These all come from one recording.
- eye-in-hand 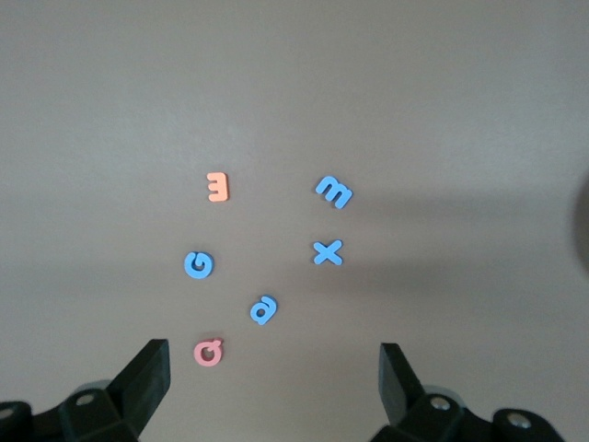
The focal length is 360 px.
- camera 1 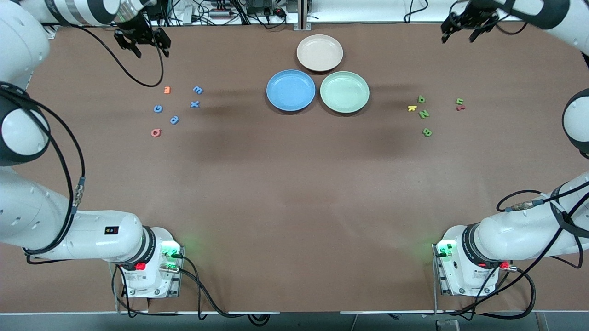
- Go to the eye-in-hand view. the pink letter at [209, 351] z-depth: 43 cm
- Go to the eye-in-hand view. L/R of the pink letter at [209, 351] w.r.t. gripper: left
